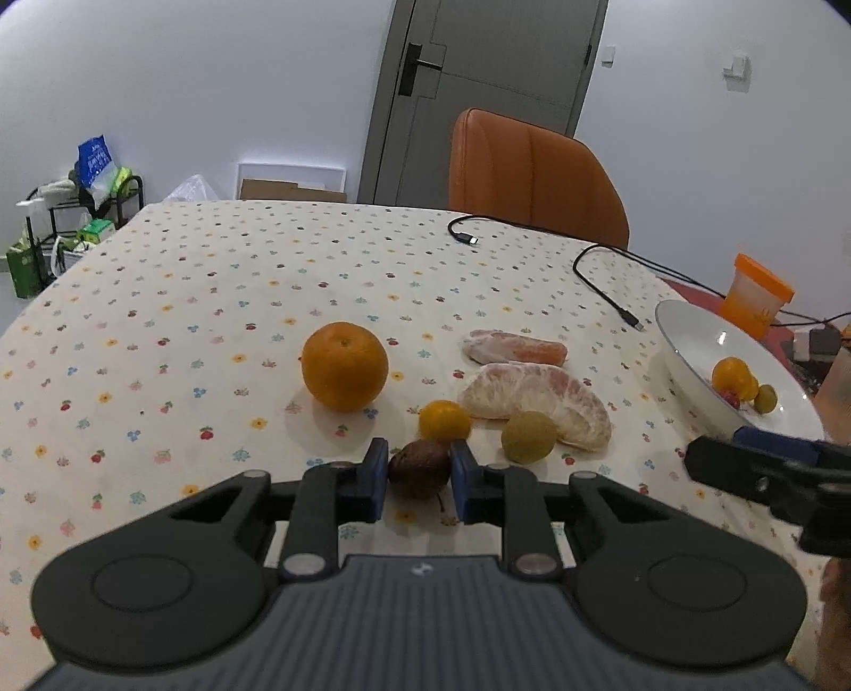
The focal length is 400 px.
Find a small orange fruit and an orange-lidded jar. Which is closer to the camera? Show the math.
Small orange fruit: pixel (344, 361), depth ≈ 17.2 cm
Orange-lidded jar: pixel (754, 298), depth ≈ 37.2 cm
Depths: 17.2 < 37.2
Closer to the camera: small orange fruit
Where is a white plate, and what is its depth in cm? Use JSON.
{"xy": [698, 337], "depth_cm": 32.5}
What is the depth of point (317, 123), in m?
1.360
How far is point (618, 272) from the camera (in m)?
0.473
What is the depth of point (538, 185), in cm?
68.0
